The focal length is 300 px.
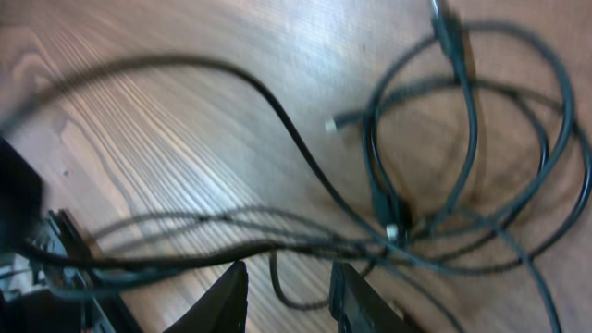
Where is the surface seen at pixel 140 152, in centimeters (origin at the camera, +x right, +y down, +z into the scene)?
(-17.7, -1.6, 34.5)

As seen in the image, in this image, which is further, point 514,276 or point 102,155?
point 102,155

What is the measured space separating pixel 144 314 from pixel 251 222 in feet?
0.645

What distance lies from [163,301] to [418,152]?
30.3 cm

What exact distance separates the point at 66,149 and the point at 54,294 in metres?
0.202

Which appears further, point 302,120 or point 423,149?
point 302,120

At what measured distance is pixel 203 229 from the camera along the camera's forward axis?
29.4 cm

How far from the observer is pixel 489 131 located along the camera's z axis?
0.581 feet

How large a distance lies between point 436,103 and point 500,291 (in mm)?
119

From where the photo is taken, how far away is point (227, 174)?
27.9cm

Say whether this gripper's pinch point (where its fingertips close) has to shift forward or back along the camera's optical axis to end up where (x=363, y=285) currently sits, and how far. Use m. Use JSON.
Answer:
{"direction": "back", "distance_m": 0.019}

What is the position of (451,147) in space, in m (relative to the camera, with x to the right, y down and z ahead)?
(0.099, -0.011, 0.187)

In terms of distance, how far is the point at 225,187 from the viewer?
0.280 metres

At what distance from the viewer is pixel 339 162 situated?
0.735 feet

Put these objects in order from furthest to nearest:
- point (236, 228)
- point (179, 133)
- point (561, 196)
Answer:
point (179, 133)
point (236, 228)
point (561, 196)

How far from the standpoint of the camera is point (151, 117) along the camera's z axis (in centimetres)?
33.5

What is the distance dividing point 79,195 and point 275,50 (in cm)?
35.7

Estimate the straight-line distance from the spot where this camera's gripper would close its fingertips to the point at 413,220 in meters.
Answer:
0.130

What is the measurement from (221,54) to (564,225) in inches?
11.12

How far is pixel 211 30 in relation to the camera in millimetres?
290

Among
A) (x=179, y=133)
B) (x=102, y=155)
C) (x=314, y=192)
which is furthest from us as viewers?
(x=102, y=155)

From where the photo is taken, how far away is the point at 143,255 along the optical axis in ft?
1.122

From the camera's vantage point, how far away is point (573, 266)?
158mm

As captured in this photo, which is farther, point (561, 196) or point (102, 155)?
point (102, 155)

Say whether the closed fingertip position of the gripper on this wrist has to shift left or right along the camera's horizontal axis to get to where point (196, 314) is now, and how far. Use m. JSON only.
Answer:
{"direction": "left", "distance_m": 0.019}

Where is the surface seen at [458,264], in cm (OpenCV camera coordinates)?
(10.2, 6.1, 18.4)

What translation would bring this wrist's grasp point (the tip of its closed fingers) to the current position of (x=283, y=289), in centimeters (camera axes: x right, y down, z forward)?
(-0.8, 6.8, 15.3)
